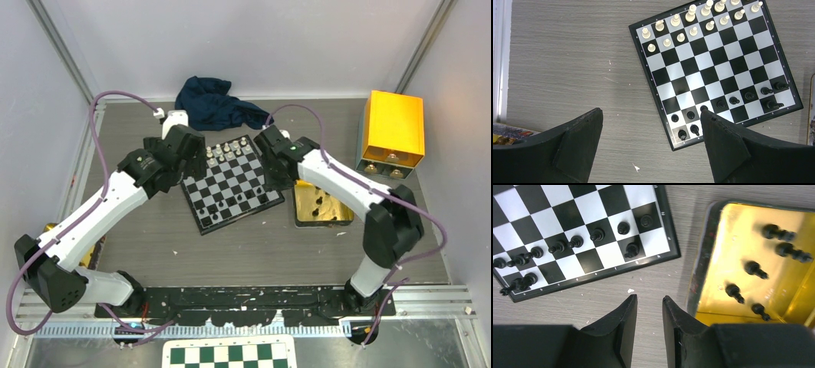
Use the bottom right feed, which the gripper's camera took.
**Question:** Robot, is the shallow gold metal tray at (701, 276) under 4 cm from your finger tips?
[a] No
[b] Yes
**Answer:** a

